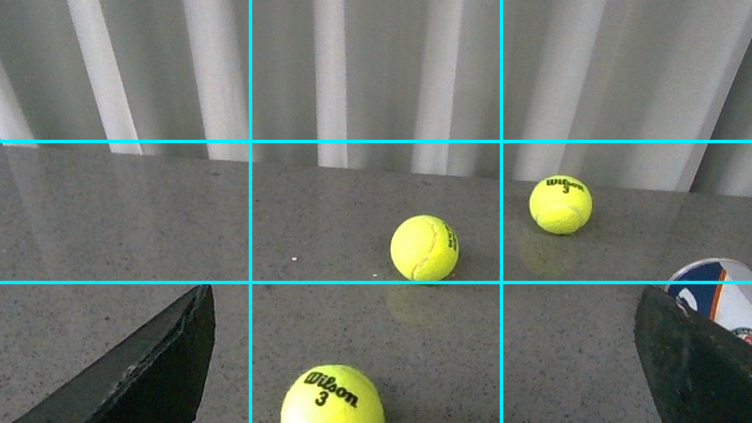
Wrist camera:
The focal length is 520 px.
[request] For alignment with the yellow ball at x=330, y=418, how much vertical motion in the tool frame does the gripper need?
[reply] 21.0 centimeters down
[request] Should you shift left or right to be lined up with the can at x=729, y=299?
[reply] Right
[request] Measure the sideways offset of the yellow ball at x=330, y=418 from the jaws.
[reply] 3.5 centimeters left
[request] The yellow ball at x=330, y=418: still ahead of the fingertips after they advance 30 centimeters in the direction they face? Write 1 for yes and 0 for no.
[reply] 0
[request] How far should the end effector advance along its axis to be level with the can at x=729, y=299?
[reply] Roughly 19.4 centimeters
